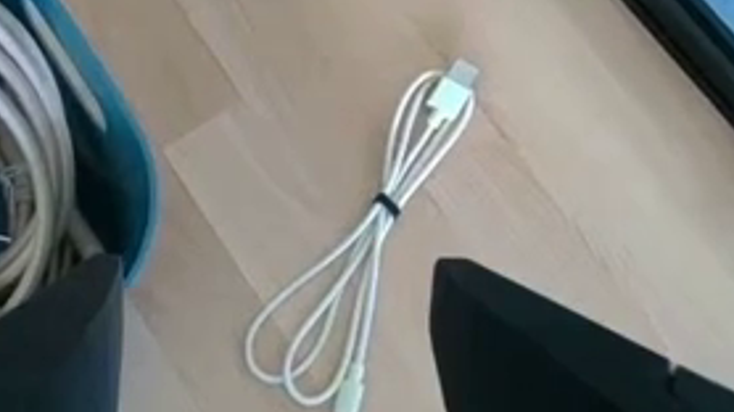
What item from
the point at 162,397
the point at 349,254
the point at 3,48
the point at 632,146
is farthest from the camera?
the point at 632,146

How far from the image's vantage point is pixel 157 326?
36.9cm

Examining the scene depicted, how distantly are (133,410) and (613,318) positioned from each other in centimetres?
21.7

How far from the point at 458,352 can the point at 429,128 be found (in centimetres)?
31.8

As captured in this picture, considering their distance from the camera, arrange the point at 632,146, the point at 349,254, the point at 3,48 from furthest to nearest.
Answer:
the point at 632,146 > the point at 349,254 > the point at 3,48

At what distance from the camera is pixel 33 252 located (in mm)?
297

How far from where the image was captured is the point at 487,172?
42.1cm

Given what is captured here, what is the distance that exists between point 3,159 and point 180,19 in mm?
123

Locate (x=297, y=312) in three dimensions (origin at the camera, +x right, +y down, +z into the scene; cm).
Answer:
(-3.2, 4.7, 38.5)

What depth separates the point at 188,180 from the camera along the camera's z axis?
38.9 cm

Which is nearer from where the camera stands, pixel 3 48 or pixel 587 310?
pixel 3 48

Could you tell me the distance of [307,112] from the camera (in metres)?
0.410

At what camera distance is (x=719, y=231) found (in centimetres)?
43.7

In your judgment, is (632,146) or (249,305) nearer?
(249,305)

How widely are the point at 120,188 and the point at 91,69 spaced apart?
0.168ft

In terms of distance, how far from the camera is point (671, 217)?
1.424 ft

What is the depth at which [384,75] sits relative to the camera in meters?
0.424

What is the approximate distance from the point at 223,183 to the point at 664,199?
0.682 feet

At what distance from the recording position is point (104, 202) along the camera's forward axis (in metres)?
0.332

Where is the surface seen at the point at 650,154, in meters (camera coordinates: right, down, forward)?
(0.132, -0.026, 0.441)

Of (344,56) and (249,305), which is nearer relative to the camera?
(249,305)

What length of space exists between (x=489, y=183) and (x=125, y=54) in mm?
183

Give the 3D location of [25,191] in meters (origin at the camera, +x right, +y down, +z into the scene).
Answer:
(-0.133, -0.005, 0.319)
